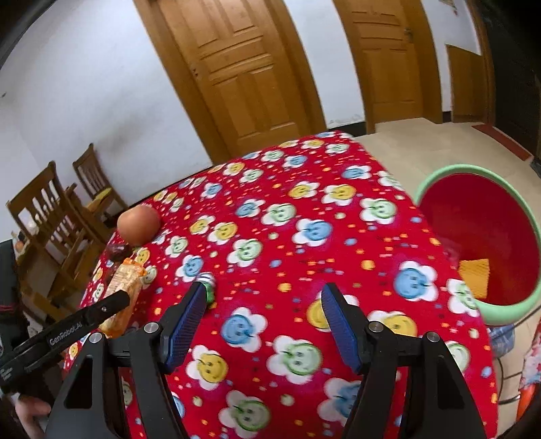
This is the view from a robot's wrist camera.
[request] Check whether pixel (161, 169) lies at a greater depth than pixel (241, 393).
[reply] yes
[request] Estimate the distance between the camera and pixel (372, 153). Report lengths in millimetres. Just the number.
[reply] 1293
[request] Please report the distance between the lens and pixel (340, 401). Report lengths in millimetres. Just the number.
[reply] 95
